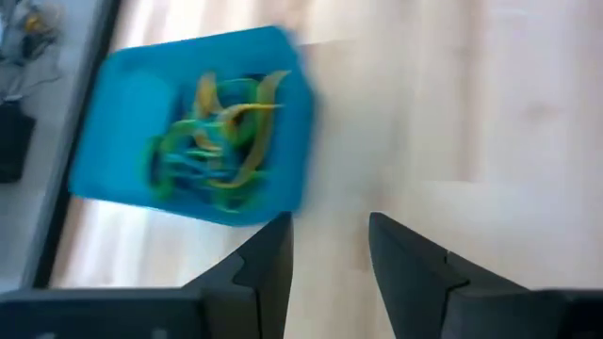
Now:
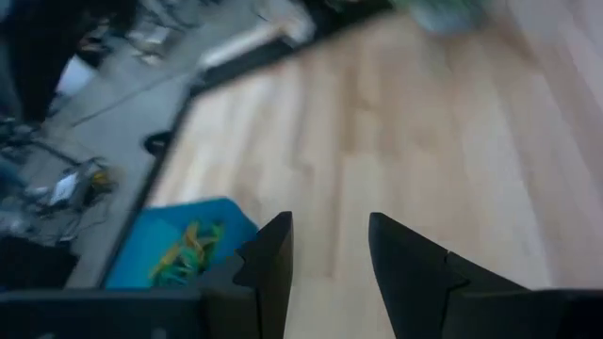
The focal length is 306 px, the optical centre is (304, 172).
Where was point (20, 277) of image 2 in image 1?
out of view
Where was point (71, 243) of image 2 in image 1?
[20, 103]
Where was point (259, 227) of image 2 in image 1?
[317, 89]
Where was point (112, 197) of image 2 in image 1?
[58, 49]
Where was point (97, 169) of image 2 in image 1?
[28, 10]
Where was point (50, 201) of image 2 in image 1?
out of view
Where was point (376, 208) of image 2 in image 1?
[562, 64]
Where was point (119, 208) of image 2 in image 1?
[70, 64]
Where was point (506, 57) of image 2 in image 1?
out of view
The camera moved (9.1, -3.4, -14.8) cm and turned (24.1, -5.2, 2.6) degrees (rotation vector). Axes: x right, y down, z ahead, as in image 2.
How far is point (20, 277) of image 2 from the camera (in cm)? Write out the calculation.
Same point in image 1: out of view, so can't triangulate
Depth ≈ 202.0 cm
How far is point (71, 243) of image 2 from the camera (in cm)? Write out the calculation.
Same point in image 1: (20, 103)
Lens distortion: small
With the camera's turn undone = (20, 103) rotated by (-24.1, 5.2, -2.6) degrees = (67, 246)
Shift in x = 67 − 71 = -4 px, too small to triangulate
Depth ≈ 246.6 cm
